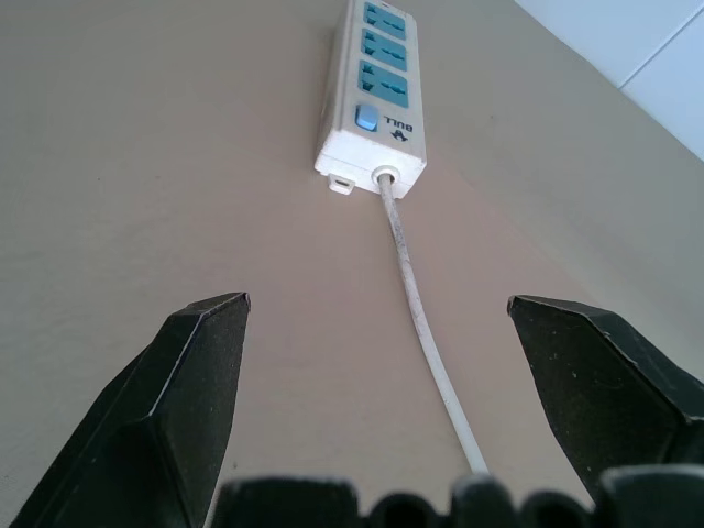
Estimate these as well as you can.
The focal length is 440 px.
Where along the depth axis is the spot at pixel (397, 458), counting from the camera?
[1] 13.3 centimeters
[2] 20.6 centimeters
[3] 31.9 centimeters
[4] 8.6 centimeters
[2] 20.6 centimeters
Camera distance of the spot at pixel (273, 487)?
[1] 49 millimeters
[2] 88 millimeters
[1] 49 millimeters
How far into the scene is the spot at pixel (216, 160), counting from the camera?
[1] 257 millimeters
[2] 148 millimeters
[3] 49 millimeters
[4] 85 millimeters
[1] 257 millimeters
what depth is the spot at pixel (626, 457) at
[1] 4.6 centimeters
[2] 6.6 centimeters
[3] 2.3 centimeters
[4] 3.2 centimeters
[2] 6.6 centimeters
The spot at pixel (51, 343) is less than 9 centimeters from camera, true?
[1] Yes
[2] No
[2] No
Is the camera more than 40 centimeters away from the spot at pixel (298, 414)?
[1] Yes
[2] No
[2] No
